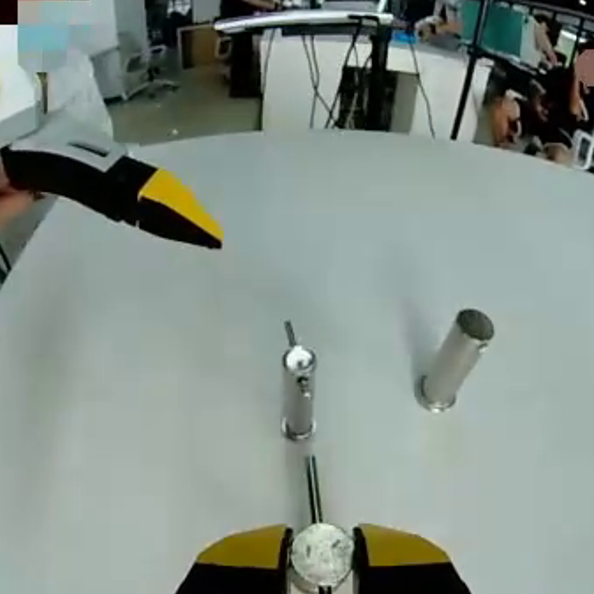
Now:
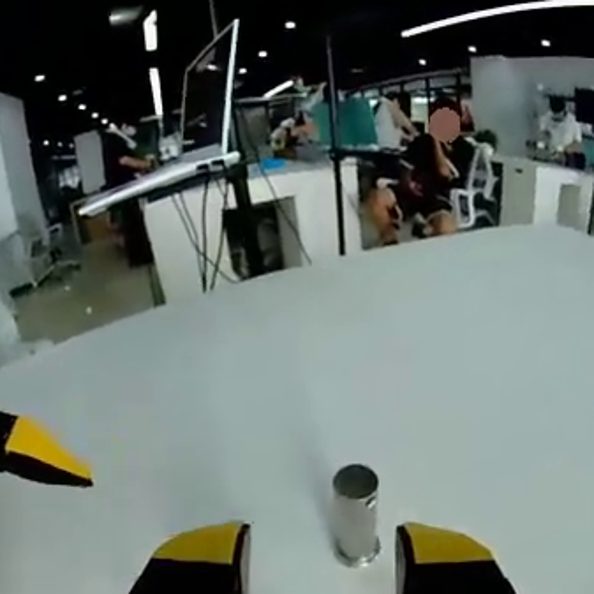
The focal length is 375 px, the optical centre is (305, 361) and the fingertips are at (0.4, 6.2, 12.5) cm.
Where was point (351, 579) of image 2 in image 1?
[425, 422]
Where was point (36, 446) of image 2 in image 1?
[174, 198]
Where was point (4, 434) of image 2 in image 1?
[138, 182]
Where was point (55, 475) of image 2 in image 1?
[186, 230]
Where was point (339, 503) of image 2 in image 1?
[449, 342]
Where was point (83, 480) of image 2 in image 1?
[213, 240]
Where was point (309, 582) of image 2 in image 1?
[385, 414]
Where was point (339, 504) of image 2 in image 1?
[448, 344]
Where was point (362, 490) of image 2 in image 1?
[481, 333]
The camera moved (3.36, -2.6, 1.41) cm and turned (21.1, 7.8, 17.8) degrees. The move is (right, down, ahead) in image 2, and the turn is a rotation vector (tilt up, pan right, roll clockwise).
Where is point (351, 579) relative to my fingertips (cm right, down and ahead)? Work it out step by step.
Same point in image 1: (425, 422)
Lens distortion: large, but it has little effect on this depth
With the camera's turn undone = (425, 422) rotated by (-21.1, -7.8, -17.8) degrees = (418, 535)
Disparity in x = 418 − 351 = 67 px
Pixels from centre = 418 − 305 = 113 px
Depth = (focal length × move right − pixels from centre × move ahead) / disparity = (375 × 3.36 − 113 × 1.41) / 67 = (1260 − 159.33) / 67 = 1100.67 / 67 = 16.4 cm
Right of the camera ≈ 2.3 cm
Down from the camera ≈ 10.9 cm
From the fingertips = (right, down, depth) − fingertips = (2.3, 10.9, 16.4) − (0.4, 6.2, 12.5) = (1.9, 4.7, 3.9) cm
If I closed now, would that point be between the fingertips? no
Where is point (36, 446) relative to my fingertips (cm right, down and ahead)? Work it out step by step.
Same point in image 1: (174, 198)
Lens distortion: too large to triangulate
Estimated depth ≈ 13.8 cm
Right of the camera ≈ -12.5 cm
Down from the camera ≈ 4.0 cm
From the fingertips = (right, down, depth) − fingertips = (-12.5, 4.0, 13.8) − (0.4, 6.2, 12.5) = (-12.9, -2.2, 1.3) cm
If I closed now, would that point be between the fingertips? no
